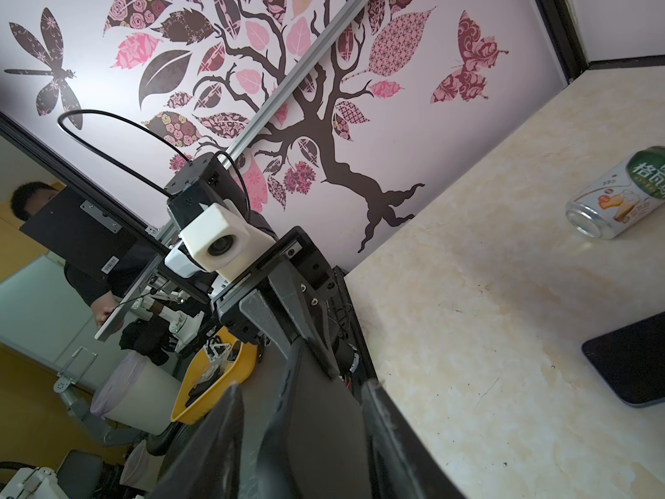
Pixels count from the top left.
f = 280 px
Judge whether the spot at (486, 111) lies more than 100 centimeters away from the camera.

Nope.

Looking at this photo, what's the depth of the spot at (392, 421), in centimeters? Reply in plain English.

The spot at (392, 421) lies at roughly 7.8 centimeters from the camera.

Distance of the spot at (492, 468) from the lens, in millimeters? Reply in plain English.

From the lens, the spot at (492, 468) is about 366 millimeters away.

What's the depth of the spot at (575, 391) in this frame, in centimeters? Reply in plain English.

The spot at (575, 391) appears at a camera distance of 36.3 centimeters.

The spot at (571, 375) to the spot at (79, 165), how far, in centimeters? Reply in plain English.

The spot at (79, 165) lies at a distance from the spot at (571, 375) of about 99.7 centimeters.

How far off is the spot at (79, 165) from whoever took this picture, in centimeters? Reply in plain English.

The estimated depth of the spot at (79, 165) from the camera is 61.7 centimeters.

